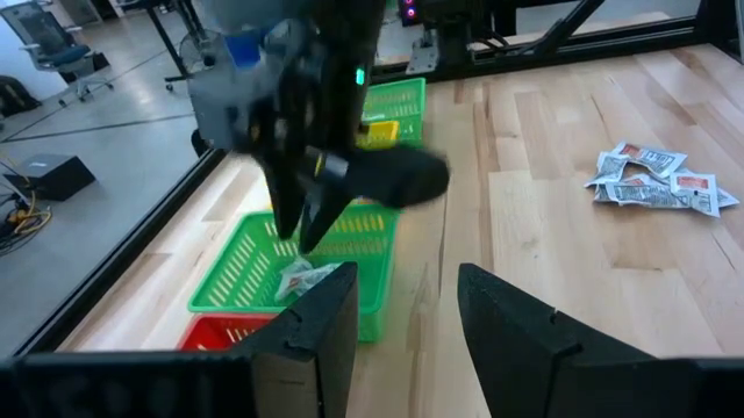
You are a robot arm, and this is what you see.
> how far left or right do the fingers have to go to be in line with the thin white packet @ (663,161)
Right: 270 mm.
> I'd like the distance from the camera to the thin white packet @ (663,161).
365 mm.
